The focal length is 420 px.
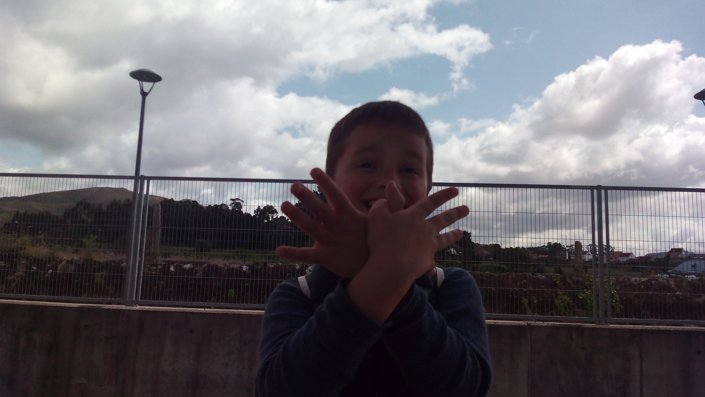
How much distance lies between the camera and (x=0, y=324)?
502 centimetres

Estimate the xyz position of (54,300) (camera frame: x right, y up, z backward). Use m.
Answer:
(-3.78, -1.29, -5.30)

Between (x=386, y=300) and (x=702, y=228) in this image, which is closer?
(x=386, y=300)

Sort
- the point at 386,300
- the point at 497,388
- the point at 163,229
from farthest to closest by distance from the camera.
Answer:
the point at 163,229 → the point at 497,388 → the point at 386,300

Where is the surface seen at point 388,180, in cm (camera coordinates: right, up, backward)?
(9, 5, -111)

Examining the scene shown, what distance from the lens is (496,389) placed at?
4.37 meters

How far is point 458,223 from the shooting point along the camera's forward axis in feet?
15.4

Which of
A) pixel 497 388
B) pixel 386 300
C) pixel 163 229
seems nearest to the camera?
pixel 386 300

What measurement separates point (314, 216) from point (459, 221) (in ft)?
13.7

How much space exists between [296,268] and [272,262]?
34cm

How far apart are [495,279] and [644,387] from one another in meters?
1.80

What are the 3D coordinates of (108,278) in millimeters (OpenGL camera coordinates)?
(-3020, -986, -5162)

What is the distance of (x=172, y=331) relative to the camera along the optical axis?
15.5 feet

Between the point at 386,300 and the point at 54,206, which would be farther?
the point at 54,206

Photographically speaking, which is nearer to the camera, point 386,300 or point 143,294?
point 386,300

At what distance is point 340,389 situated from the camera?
89 centimetres

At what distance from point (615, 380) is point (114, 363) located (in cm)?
545

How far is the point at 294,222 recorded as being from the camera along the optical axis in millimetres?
782

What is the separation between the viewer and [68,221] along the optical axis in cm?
531

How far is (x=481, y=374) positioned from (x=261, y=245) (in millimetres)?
4219

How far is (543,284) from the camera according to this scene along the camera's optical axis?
187 inches

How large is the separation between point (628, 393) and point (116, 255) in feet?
19.7

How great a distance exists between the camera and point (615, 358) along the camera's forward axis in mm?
4424
